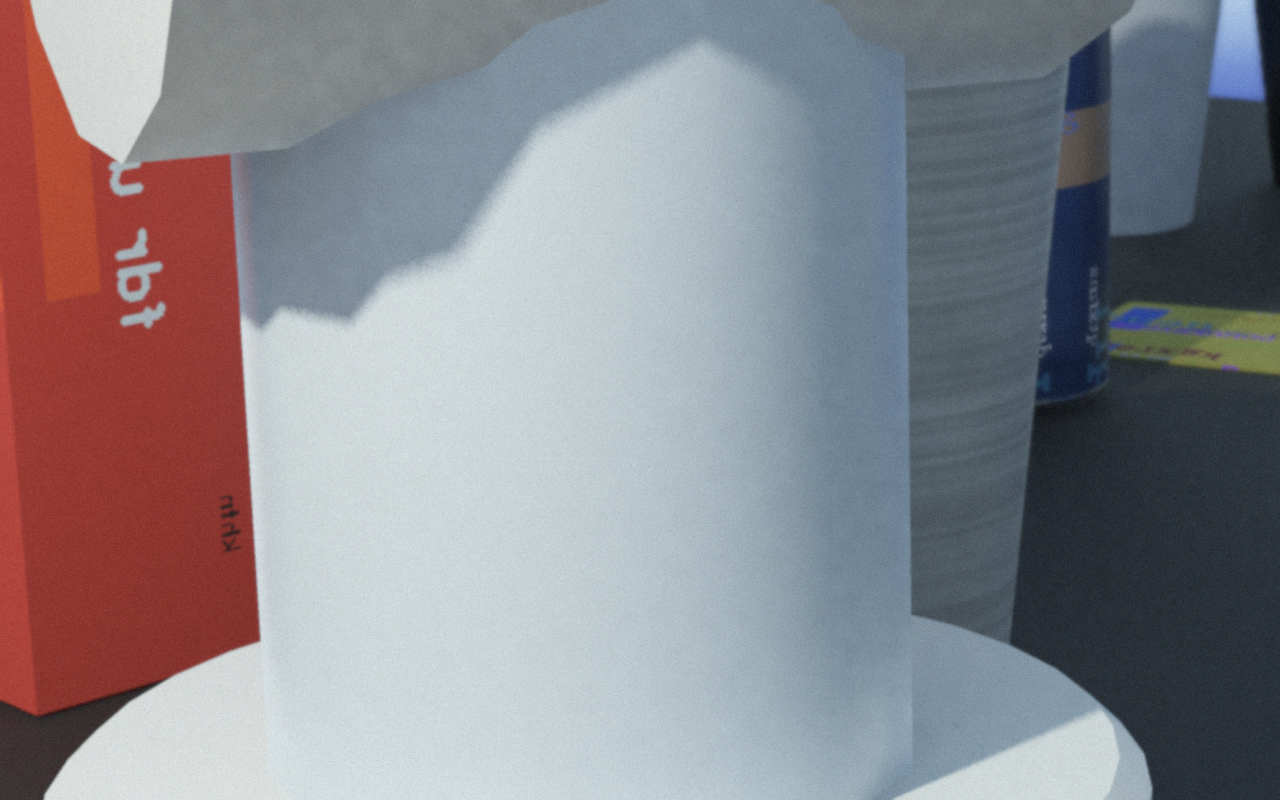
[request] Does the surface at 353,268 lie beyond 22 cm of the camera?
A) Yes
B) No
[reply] A)
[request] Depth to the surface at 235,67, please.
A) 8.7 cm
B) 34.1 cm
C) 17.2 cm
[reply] B)
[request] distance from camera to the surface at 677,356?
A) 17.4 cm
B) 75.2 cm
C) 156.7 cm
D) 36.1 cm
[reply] D)
